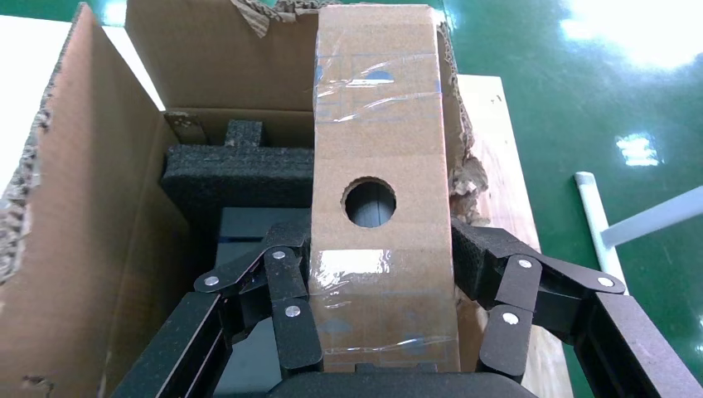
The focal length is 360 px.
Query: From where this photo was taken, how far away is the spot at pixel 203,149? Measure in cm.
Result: 38.9 centimetres
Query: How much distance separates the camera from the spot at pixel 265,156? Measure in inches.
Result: 15.7 inches
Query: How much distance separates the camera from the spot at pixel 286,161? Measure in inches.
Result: 15.8 inches
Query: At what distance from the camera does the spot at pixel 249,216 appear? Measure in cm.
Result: 44.3 centimetres
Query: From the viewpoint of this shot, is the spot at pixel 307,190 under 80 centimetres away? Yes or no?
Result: Yes
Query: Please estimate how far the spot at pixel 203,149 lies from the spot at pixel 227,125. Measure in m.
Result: 0.051 metres
